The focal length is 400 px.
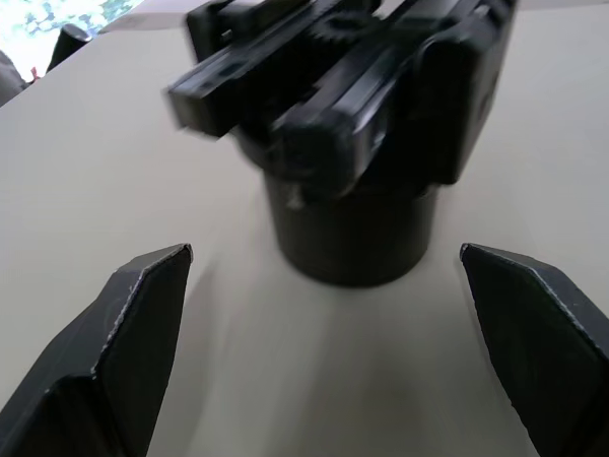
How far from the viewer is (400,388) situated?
89 mm

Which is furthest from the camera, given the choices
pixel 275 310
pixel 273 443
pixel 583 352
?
pixel 275 310

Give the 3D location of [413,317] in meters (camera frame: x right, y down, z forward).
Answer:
(0.027, 0.022, 0.102)

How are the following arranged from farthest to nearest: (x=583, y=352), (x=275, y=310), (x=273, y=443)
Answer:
(x=275, y=310) → (x=273, y=443) → (x=583, y=352)

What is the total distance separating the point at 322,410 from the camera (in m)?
0.089

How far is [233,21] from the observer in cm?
7.1

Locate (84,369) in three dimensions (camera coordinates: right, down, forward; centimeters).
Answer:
(-3.1, 2.0, 5.6)

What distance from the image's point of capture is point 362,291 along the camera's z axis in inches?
4.35

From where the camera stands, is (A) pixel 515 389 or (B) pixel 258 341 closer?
(A) pixel 515 389

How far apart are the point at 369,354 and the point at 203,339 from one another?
4.3 centimetres

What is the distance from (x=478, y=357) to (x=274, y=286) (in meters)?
0.055

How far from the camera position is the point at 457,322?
99mm

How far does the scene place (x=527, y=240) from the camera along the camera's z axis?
11.4 cm

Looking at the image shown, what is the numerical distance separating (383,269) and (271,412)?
4.6cm

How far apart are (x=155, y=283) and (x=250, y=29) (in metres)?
0.049

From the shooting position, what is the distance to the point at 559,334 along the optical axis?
2.57 inches

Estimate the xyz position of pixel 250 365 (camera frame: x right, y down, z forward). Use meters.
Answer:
(-0.014, 0.034, 0.098)

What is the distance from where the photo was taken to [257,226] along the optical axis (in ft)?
0.439

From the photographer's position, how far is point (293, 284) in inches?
4.53

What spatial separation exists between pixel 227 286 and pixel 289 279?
18 mm

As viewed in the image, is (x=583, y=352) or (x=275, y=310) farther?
(x=275, y=310)

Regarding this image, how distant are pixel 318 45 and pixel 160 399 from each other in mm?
72

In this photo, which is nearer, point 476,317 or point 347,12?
point 347,12
